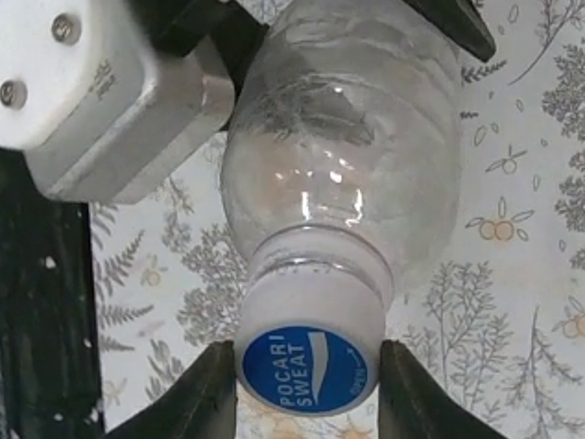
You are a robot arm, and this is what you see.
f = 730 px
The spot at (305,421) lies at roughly 390 mm from the camera.
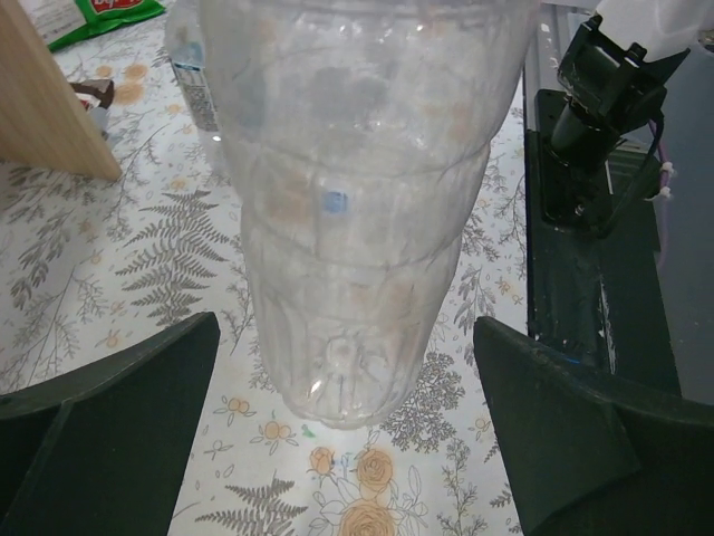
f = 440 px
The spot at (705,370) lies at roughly 368 mm from the camera.
